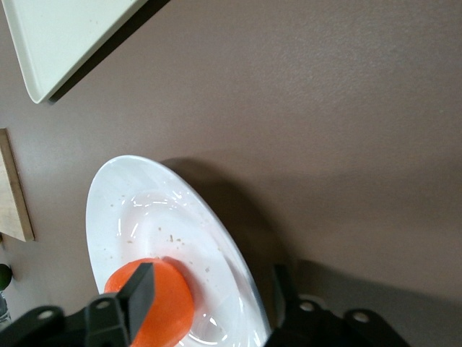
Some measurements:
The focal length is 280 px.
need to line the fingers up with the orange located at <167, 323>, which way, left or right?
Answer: Going by the photo, left.
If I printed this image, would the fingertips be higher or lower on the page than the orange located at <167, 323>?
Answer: The fingertips are higher in the image.
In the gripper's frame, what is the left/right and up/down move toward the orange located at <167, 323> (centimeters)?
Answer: It's 3.5 cm to the left and 5.0 cm down in the gripper's frame.
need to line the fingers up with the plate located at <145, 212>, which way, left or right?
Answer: Going by the photo, left.
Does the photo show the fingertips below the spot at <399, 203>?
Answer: Yes.
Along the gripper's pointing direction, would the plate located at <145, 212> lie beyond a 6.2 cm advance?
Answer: yes
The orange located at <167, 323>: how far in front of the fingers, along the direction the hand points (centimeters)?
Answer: Estimated 2.8 cm.
